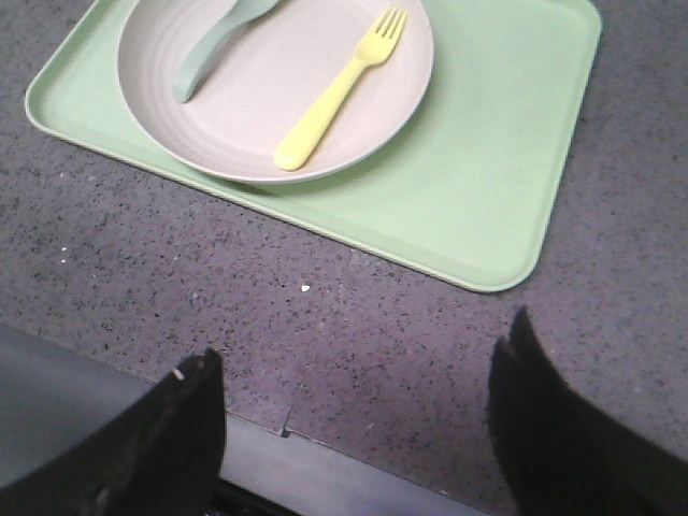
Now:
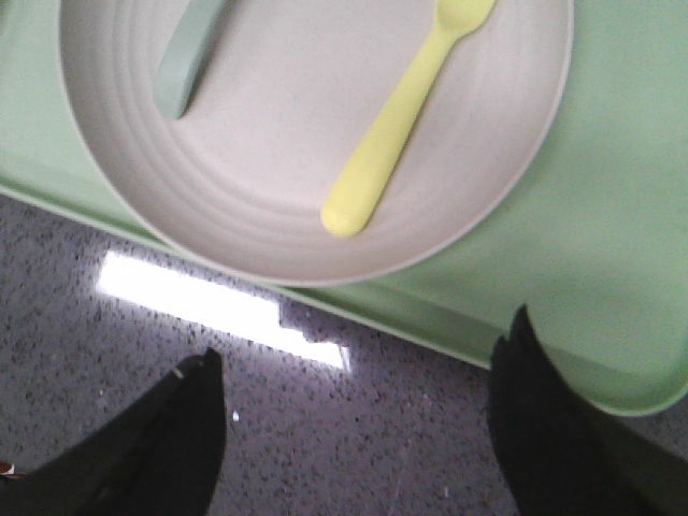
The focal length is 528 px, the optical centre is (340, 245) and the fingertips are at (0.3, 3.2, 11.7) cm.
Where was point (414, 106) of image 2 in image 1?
[336, 102]
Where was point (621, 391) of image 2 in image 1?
[482, 279]
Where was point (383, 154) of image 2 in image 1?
[314, 126]
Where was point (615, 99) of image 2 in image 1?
[472, 108]
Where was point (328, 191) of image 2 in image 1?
[278, 145]
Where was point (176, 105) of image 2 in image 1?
[185, 92]
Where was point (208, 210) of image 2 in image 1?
[197, 151]
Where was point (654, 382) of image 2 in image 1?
[505, 272]
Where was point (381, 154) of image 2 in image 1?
[313, 126]
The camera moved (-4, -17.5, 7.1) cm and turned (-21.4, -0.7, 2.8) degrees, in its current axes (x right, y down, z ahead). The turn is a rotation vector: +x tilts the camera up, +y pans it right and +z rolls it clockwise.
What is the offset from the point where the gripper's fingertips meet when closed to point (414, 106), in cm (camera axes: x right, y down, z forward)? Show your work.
In image 1: (336, 102)
Lens distortion: small
With the camera's turn undone = (336, 102) rotated by (21.4, 0.7, -2.8) degrees = (328, -146)
Parallax in y = -146 - 106 = -252 px
Pixels from centre = -146 - 245 = -391 px
Depth = (focal length * move down - pixels from centre * move ahead) / parallax = (528 * (-17.5) - (-391) * 7.1) / (-252) = (-9240 - (-2776.1)) / (-252) = -6463.9 / (-252) = 25.7 cm
Right of the camera = (x - centre x) * depth / focal length = (414 - 340) * 25.7 / 528 = 3.6 cm
Down from the camera = (y - centre y) * depth / focal length = (106 - 245) * 25.7 / 528 = -6.8 cm
From the fingertips = (right, down, depth) - fingertips = (3.6, -6.8, 25.7) - (0.3, 3.2, 11.7) = (3.3, -10.0, 14.0) cm
Is that point where the fingertips would close? no
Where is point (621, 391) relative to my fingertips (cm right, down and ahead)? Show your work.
In image 1: (482, 279)
Lens distortion: small
With the camera's turn undone = (482, 279) rotated by (21.4, 0.7, -2.8) degrees = (493, 68)
Parallax in y = 68 - 391 = -323 px
Pixels from centre = 68 - 245 = -177 px
Depth = (focal length * move down - pixels from centre * move ahead) / parallax = (528 * (-17.5) - (-177) * 7.1) / (-323) = (-9240 - (-1256.7)) / (-323) = -7983.3 / (-323) = 24.7 cm
Right of the camera = (x - centre x) * depth / focal length = (621 - 340) * 24.7 / 528 = 13.1 cm
Down from the camera = (y - centre y) * depth / focal length = (391 - 245) * 24.7 / 528 = 6.8 cm
From the fingertips = (right, down, depth) - fingertips = (13.1, 6.8, 24.7) - (0.3, 3.2, 11.7) = (12.8, 3.6, 13.0) cm
Is that point where the fingertips would close? no
